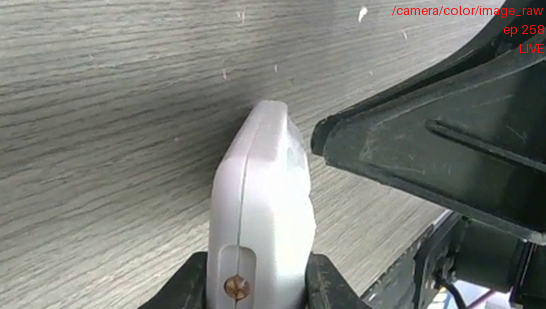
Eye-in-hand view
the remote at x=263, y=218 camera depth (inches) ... 4.1
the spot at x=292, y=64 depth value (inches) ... 9.7
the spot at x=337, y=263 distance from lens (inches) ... 13.3
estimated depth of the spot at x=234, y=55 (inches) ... 8.3
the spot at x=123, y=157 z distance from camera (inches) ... 6.8
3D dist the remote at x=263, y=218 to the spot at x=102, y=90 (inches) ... 3.2
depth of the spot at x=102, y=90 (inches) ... 6.4
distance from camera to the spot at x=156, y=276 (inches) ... 7.8
